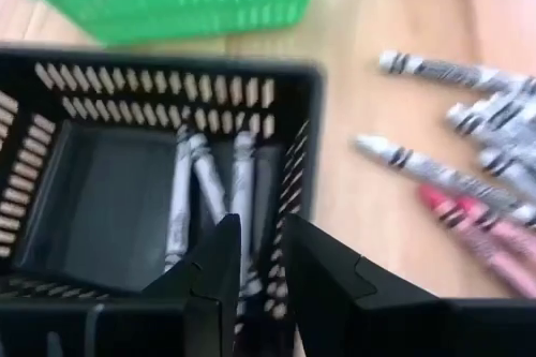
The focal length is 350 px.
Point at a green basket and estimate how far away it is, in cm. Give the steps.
Position in the image: (132, 6)
Endpoints: (57, 7), (306, 7)
Size in the image = 306 - 57 = 249 px
Real size: about 12.9 cm
Depth = focal length * real size / size in the image = 350 * 12.9 / 249 = 18.1 cm
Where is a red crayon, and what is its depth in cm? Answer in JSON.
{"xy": [496, 259], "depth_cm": 14.2}
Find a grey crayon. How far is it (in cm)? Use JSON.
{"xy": [180, 208], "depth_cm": 15.7}
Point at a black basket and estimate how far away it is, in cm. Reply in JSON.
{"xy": [51, 168], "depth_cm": 19.0}
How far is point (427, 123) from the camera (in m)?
0.17
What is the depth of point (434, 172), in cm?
16.0
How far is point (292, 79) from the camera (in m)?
0.14
